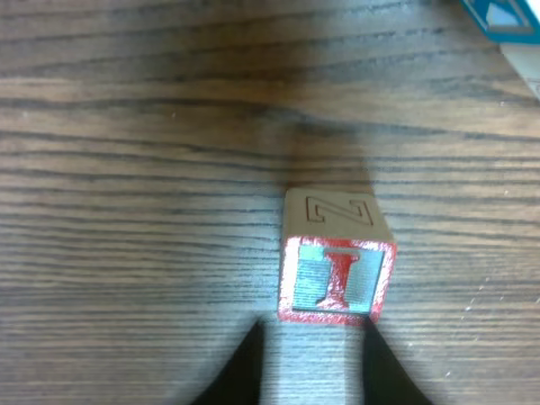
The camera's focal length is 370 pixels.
What length does the wooden block at x=340, y=245 have? A rough figure will do. 4 cm
Is the wooden block at x=340, y=245 more than 1 cm wide, edge to edge? Yes
